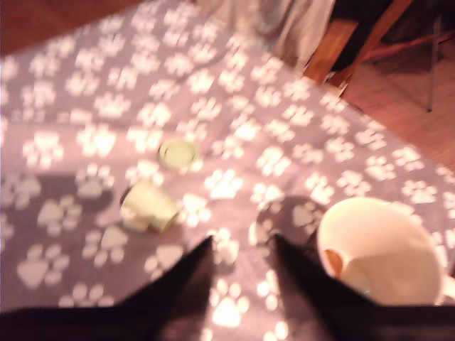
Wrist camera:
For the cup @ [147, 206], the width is 4 cm.
